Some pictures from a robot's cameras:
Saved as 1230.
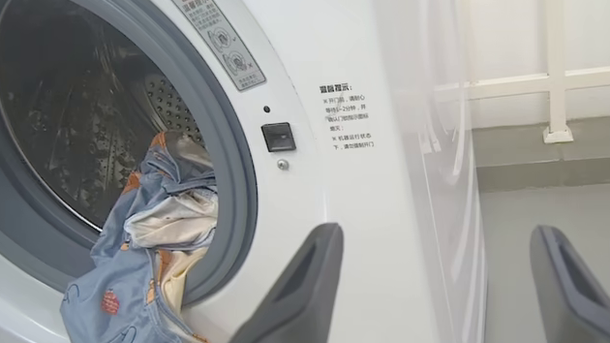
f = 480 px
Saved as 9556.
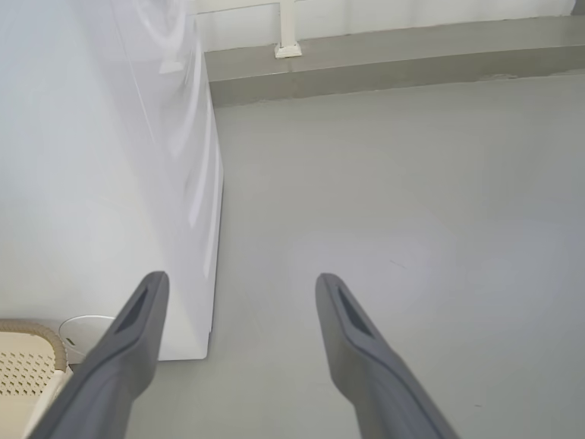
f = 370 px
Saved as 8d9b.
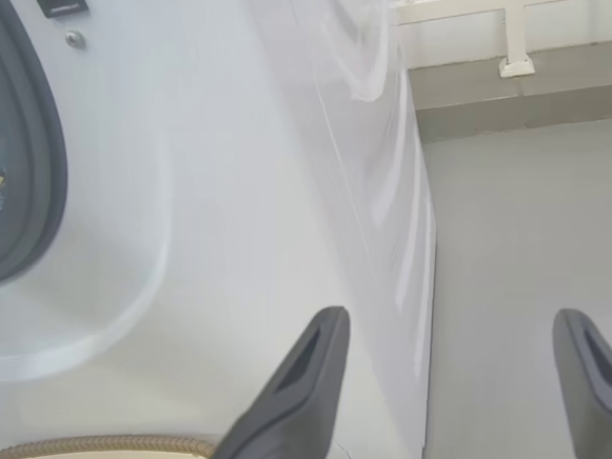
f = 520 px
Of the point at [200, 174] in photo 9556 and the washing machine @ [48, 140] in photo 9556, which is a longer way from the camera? point at [200, 174] in photo 9556
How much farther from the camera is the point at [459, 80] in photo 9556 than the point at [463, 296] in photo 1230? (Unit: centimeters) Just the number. 40.7
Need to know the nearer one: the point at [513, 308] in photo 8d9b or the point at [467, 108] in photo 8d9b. point at [513, 308] in photo 8d9b
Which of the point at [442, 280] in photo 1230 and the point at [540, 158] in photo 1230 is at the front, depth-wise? point at [442, 280] in photo 1230
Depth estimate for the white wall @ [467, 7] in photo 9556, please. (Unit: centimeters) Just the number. 95.5
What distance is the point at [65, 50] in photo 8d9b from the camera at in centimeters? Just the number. 27.4
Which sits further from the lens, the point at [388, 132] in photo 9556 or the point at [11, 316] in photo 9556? point at [388, 132] in photo 9556
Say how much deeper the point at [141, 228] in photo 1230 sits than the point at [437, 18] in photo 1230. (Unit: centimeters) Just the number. 9.8
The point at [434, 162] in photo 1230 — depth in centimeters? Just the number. 36.1
